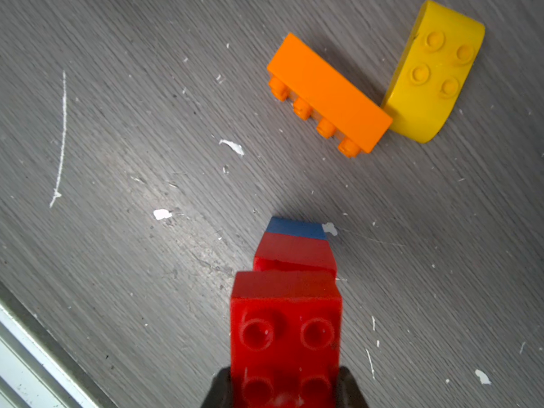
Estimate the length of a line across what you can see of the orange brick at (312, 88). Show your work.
Real span ≈ 6.2 cm
Edge pixels: (274, 56), (376, 143)
Span in pixels = √((376 - 274)² + (143 - 56)²) = 134 px
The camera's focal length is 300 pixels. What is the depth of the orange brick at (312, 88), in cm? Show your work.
Depth = focal length × real span / span in pixels = 300 × 6.2 / 134 = 13.9 cm
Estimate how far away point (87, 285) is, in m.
0.199
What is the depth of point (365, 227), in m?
0.183
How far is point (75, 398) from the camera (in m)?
0.212
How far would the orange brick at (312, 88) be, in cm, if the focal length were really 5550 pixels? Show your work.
Depth = focal length × real span / span in pixels = 5550 × 6.2 / 134 = 256.8 cm
